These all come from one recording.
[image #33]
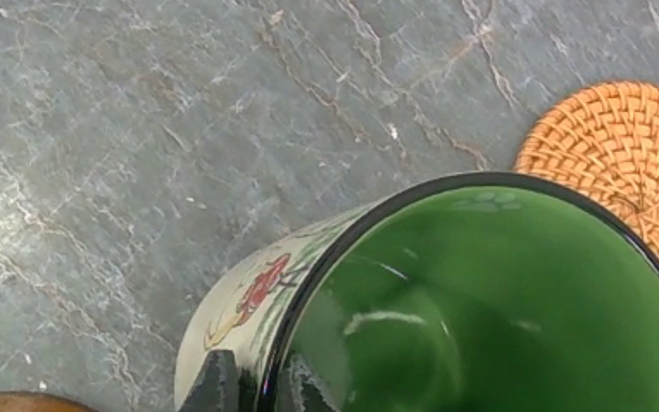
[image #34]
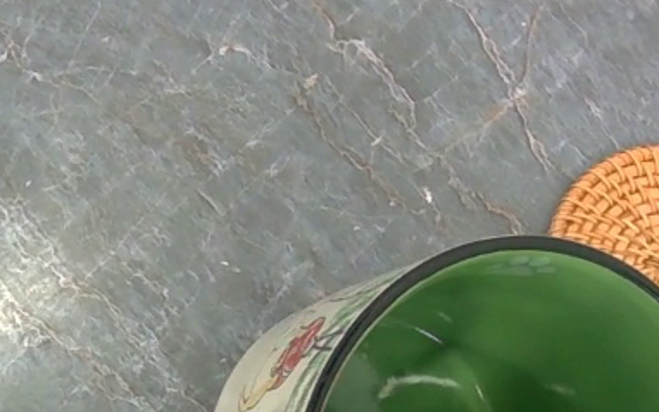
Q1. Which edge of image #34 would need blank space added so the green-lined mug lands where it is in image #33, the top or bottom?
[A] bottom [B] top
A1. A

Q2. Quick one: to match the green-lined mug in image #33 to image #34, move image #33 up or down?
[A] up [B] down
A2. B

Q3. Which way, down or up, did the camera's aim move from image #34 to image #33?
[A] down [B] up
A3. A

